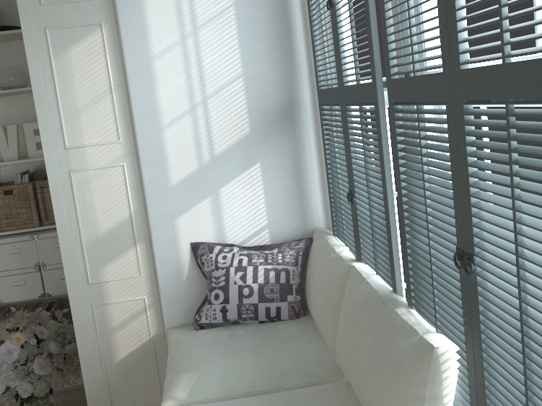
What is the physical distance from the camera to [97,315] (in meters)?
2.87

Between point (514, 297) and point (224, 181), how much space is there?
1815 mm

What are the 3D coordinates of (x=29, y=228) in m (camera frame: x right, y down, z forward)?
(-1.43, 0.15, 3.78)

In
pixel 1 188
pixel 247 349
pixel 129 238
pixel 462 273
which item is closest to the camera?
pixel 462 273

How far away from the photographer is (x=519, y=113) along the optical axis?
1.03m

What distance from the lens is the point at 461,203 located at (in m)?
1.31

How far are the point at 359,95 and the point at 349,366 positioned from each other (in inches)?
32.5

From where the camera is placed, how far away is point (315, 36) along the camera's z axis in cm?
250

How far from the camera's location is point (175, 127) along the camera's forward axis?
108 inches

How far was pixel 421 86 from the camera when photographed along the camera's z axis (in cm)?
144

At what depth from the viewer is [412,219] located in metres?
1.66

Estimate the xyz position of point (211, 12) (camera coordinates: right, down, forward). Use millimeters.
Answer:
(-251, -809, 2700)

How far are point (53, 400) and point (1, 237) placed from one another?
1.00 meters

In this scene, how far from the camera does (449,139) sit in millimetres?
1321

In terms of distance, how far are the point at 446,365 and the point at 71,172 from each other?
6.16 ft

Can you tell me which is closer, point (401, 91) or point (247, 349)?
point (401, 91)

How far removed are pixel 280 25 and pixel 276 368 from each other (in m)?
1.43

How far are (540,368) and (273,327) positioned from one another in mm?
1628

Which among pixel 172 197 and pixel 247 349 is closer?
pixel 247 349

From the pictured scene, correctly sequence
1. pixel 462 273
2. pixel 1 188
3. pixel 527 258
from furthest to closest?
pixel 1 188 > pixel 462 273 > pixel 527 258

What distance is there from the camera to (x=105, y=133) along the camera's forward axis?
276cm

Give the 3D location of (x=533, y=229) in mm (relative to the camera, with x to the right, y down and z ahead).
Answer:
(436, 44, 1071)

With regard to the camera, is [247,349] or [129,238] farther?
[129,238]
